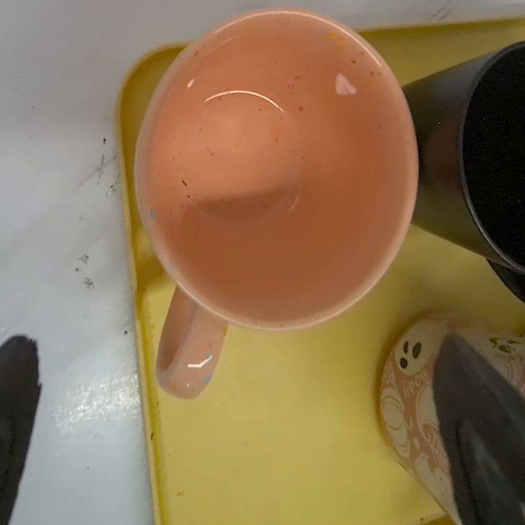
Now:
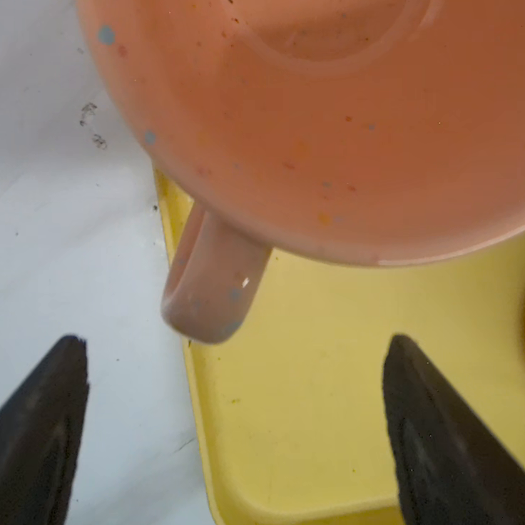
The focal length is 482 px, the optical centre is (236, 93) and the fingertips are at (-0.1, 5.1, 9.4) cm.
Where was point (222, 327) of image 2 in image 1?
[201, 382]
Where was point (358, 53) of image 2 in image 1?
[257, 219]
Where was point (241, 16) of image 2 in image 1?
[191, 193]
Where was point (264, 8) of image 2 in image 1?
[205, 189]
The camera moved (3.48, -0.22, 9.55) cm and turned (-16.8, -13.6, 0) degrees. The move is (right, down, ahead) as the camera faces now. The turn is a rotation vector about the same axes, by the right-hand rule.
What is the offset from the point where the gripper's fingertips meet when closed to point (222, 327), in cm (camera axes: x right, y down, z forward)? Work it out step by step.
Match in image 1: (201, 382)
Lens distortion: small, but non-square pixels can throw off triangulation
Depth by eye ≈ 10.2 cm
Right of the camera ≈ -0.3 cm
Down from the camera ≈ 4.6 cm
From the fingertips = (right, down, depth) - fingertips = (-0.3, 4.6, 10.2) - (-0.1, 5.1, 9.4) = (-0.2, -0.5, 0.8) cm
Is that point where the fingertips would close? maybe
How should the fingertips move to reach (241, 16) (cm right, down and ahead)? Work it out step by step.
Match in image 1: (191, 193)
Lens distortion: small
Corrected for the turn = (191, 193) rotated by (16.8, 13.6, 0) degrees = (307, 50)
Parallax in x = 307 - 241 = 66 px
Pixels from centre = 307 - 236 = 71 px
Depth = (focal length × move right - pixels from centre × move ahead) / parallax = (482 × 3.48 - 71 × 9.55) / 66 = (1677.36 - 678.05) / 66 = 999.31 / 66 = 15.1 cm
Right of the camera = (x - centre x) × depth / focal length = (241 - 236) × 15.1 / 482 = 0.2 cm
Down from the camera = (y - centre y) × depth / focal length = (16 - 93) × 15.1 / 482 = -2.4 cm
From the fingertips = (right, down, depth) - fingertips = (0.2, -2.4, 15.1) - (-0.1, 5.1, 9.4) = (0.3, -7.5, 5.7) cm
Is that point where the fingertips would close? no
